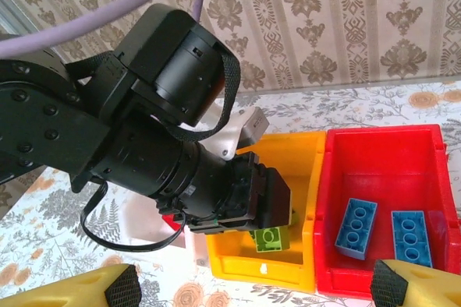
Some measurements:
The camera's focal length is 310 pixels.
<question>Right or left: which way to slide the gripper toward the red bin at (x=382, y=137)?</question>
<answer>right</answer>
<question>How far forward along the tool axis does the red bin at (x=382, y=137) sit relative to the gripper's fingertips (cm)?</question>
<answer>25.5 cm.</answer>
